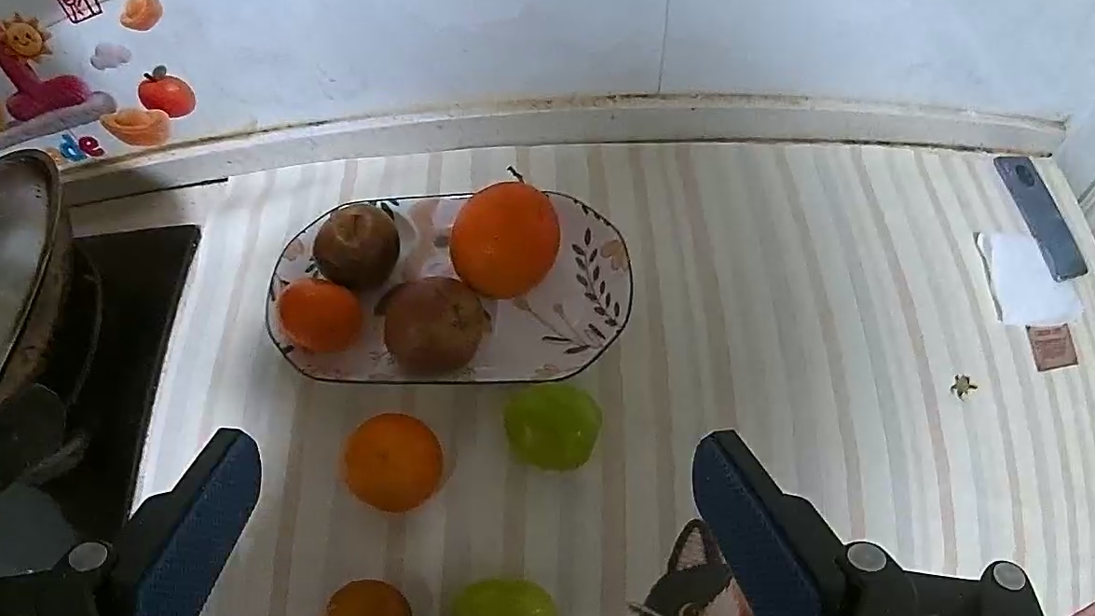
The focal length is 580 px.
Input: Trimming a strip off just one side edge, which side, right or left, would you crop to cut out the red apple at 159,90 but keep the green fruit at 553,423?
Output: left
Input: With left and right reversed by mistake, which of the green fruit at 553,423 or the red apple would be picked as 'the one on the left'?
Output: the green fruit
